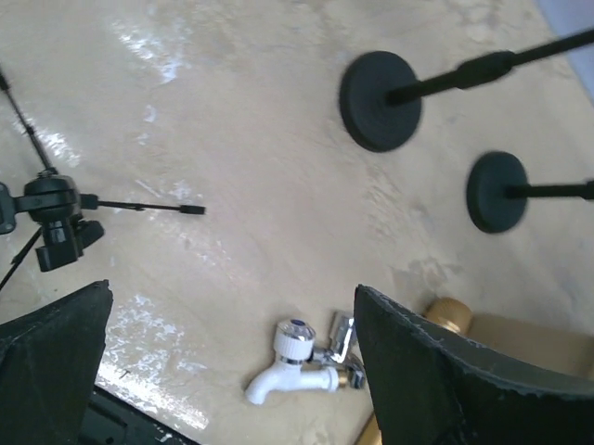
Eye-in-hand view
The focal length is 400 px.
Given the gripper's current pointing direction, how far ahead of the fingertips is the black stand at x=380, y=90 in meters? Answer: I'd say 0.313 m.
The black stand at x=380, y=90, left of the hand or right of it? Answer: right
